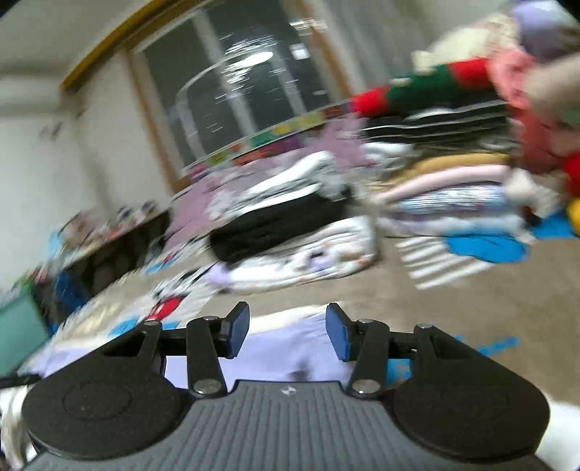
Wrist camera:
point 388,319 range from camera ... 0.21 metres
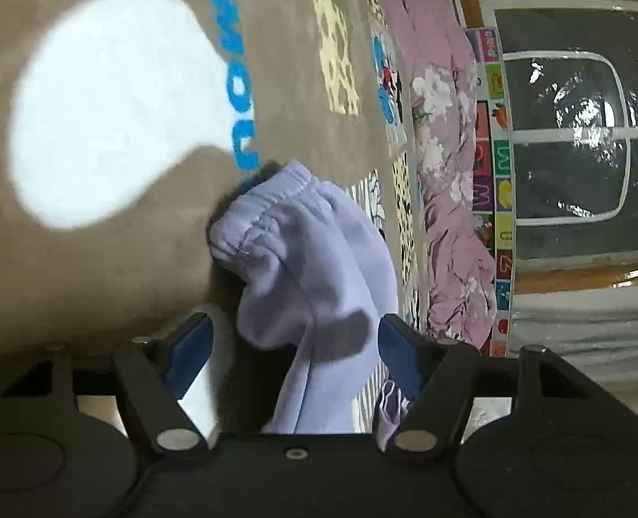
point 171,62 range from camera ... 0.14 metres
